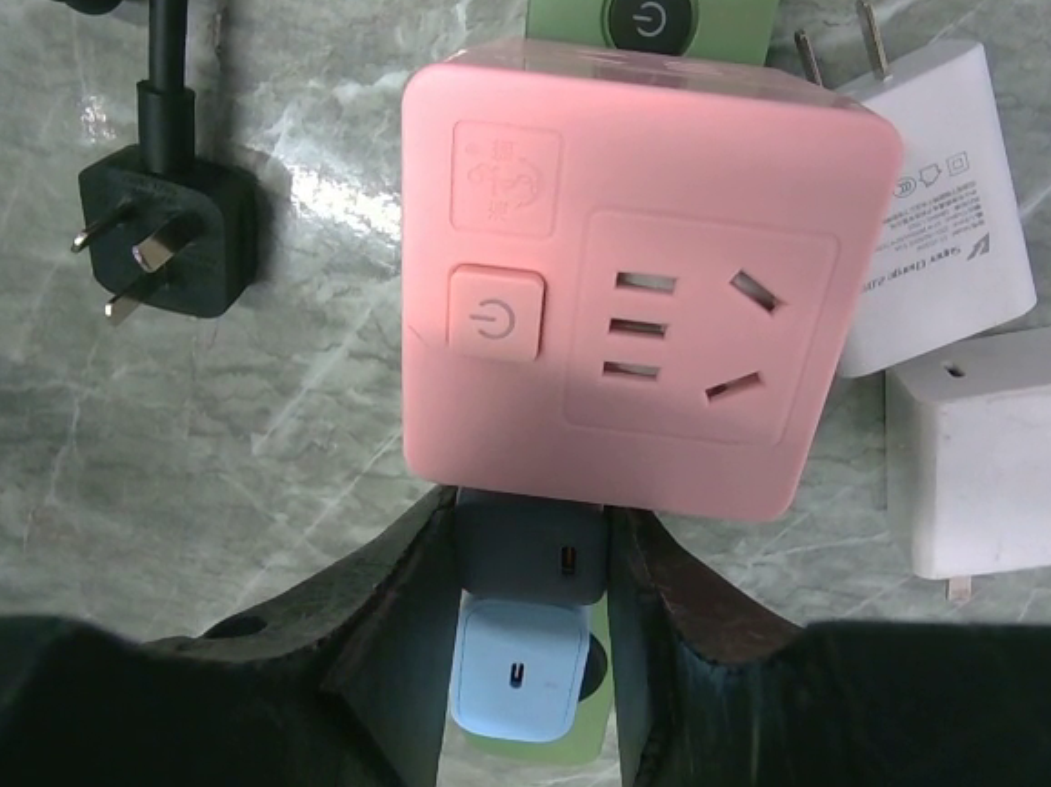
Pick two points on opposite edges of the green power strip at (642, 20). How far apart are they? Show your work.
True size: about 4.5 cm
Edges: (528, 20), (773, 20)
Apparent size = 773 - 528 = 245 px
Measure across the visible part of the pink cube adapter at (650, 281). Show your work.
True size: about 5.7 cm
Edges: (403, 251), (851, 307)
Apparent size = sqrt((851 - 403)^2 + (307 - 251)^2) = 451 px
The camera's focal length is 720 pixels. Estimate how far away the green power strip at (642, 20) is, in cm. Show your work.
Depth = focal length * true size / apparent size = 720 * 4.5 / 245 = 13.2 cm
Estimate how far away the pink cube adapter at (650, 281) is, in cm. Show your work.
Depth = focal length * true size / apparent size = 720 * 5.7 / 451 = 9.1 cm
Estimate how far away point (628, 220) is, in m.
0.086
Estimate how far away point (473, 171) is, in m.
0.085
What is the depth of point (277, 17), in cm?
16.0
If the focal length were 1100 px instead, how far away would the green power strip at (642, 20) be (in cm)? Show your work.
Depth = focal length * true size / apparent size = 1100 * 4.5 / 245 = 20.2 cm
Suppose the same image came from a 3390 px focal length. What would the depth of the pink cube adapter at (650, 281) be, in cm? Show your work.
Depth = focal length * true size / apparent size = 3390 * 5.7 / 451 = 42.8 cm
